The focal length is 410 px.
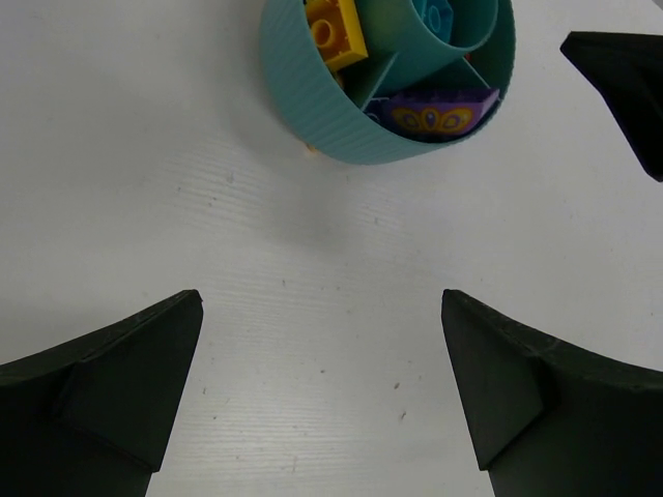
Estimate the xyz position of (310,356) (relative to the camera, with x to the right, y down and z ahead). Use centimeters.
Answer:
(-1.8, 7.5, 29.6)

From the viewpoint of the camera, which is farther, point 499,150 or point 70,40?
point 499,150

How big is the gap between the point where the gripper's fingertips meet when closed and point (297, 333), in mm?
150

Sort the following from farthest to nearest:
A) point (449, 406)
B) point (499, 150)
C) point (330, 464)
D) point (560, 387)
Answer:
point (499, 150), point (449, 406), point (330, 464), point (560, 387)

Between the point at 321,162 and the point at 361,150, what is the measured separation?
0.060m

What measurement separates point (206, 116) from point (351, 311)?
17.2 cm

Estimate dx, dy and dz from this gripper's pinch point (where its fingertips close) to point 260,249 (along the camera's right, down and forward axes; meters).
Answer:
(-0.045, -0.020, 0.129)

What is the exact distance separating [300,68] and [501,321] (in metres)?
0.165

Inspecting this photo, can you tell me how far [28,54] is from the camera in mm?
218

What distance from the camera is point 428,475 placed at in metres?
0.348

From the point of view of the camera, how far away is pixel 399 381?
1.091ft

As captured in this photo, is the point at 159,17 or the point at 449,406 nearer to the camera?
the point at 159,17

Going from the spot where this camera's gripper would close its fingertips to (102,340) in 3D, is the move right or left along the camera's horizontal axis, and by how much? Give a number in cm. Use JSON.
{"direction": "left", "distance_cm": 5.0}

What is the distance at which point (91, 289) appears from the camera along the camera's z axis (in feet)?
0.764

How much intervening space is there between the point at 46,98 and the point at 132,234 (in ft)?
0.281

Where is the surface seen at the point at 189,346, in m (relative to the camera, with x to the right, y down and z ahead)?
(-0.051, 0.032, 0.141)

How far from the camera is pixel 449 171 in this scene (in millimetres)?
355

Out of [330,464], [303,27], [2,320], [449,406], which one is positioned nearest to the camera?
[303,27]

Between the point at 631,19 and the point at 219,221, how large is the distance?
548 millimetres

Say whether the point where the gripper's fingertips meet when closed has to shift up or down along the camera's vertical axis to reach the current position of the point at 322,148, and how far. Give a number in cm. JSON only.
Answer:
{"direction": "up", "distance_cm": 8.5}

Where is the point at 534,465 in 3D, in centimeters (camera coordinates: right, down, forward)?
(4.1, 4.3, 8.2)

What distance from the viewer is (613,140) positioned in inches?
18.40

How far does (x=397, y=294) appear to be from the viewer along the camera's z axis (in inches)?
13.03

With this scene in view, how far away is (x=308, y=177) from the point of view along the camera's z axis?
0.294 metres

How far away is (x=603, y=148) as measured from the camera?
45.8cm

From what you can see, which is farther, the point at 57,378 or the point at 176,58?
the point at 176,58

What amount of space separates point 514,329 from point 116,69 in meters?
0.255
